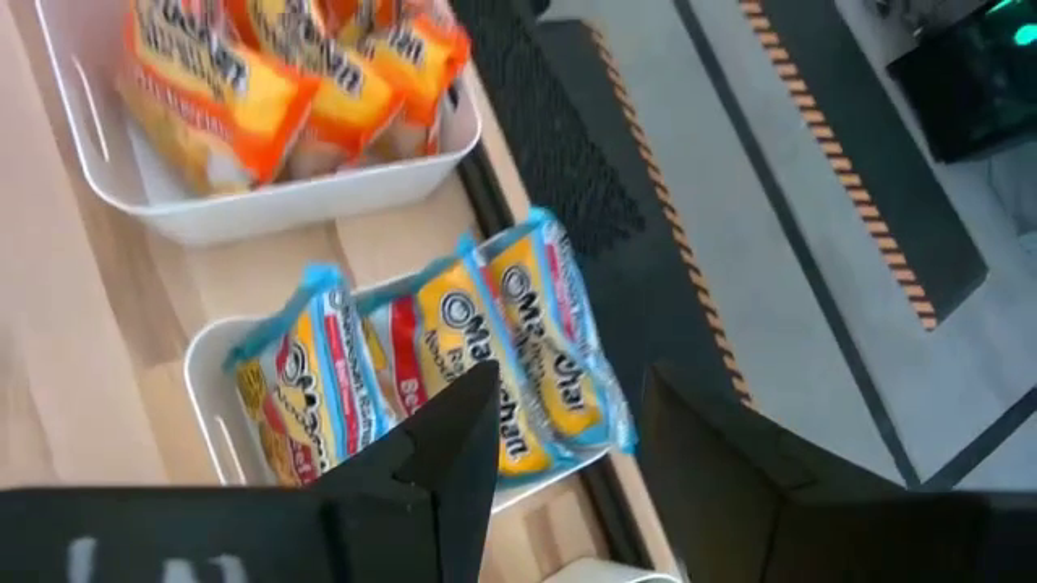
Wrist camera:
What should the robot do to move the blue beef-flavour Maruchan noodle packet at (535, 276) to where the orange packet at (217, 104) is? Give the distances along the camera's left/right, up/down and forward/back. Report lengths in mm. 156 mm to the left / 84 mm up / 25 mm back
So the gripper opens to 68 mm. Is the blue beef-flavour Maruchan noodle packet at (535, 276) too wide for it? Answer yes or no. no
